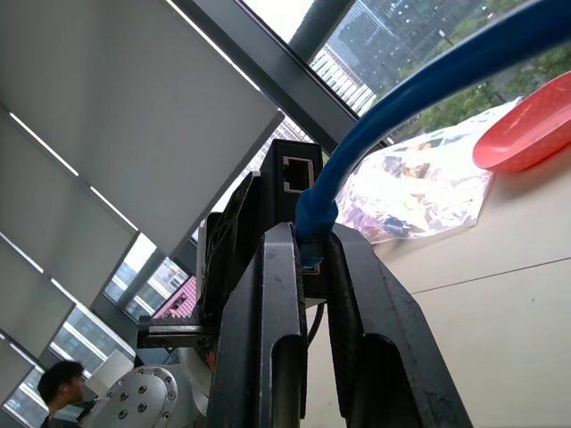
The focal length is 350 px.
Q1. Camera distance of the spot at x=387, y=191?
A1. ~57.2 centimeters.

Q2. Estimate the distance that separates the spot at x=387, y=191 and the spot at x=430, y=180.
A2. ~7.2 centimeters.

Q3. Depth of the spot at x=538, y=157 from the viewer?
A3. ~40.6 centimeters.

